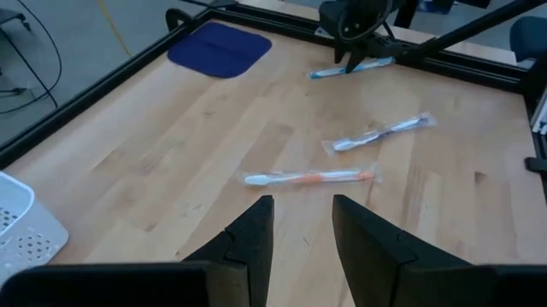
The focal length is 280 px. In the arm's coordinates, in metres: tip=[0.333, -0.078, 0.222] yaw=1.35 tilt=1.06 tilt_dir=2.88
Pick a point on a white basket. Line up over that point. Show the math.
White basket: at (32, 234)
Spot straight below the gripper: below the picture
Error right in the picture: about -0.241 m
Error up in the picture: about 0.061 m
Picture right, in the arm's axes = (cos(yaw), sin(yaw)) = (cos(1.35), sin(1.35)) = (0.219, 0.976)
Picture up, in the arm's axes = (-sin(yaw), cos(yaw)) = (-0.976, 0.219)
Move = error right * picture right + error up * picture up = -0.241 * (0.219, 0.976) + 0.061 * (-0.976, 0.219) = (-0.112, -0.222) m
Goal = tip + move = (0.333, -0.078) + (-0.112, -0.222) = (0.221, -0.300) m
Length of the move = sqrt((-0.112)^2 + (-0.222)^2) = 0.249 m
Lined up to begin with (within 0.02 m)? 0.249 >= 0.02, so no
